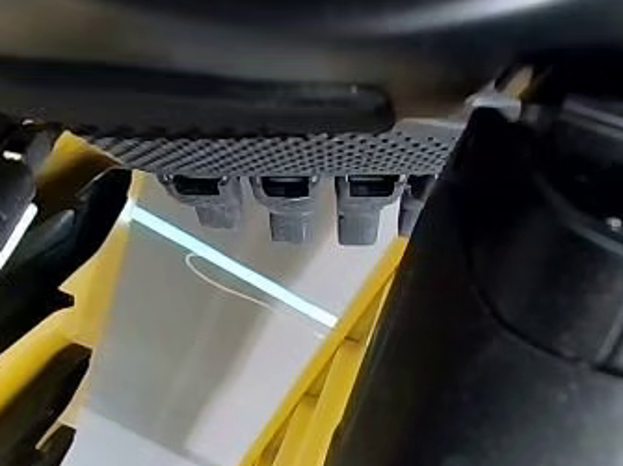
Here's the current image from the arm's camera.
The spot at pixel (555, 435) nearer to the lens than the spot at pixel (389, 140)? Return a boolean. true
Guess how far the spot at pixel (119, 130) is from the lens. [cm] 7.3
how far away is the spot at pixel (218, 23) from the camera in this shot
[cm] 5.8
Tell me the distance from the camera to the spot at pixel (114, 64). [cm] 6.3
